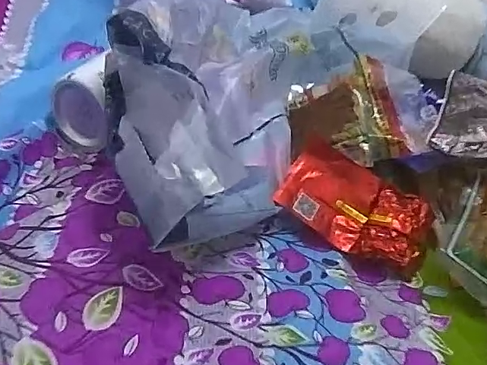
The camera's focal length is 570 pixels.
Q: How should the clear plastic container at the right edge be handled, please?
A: Gently, without squeezing it.
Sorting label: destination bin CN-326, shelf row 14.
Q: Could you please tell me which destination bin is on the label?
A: Bin CN-326.
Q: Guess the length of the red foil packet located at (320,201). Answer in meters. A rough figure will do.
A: 0.10
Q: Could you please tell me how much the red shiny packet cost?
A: I'm sorry, but the photo can't show what the packet cost.
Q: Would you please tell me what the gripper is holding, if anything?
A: No gripper is visible in the photo, so I can't see it holding anything.
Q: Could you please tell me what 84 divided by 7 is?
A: 84 divided by 7 is 12.
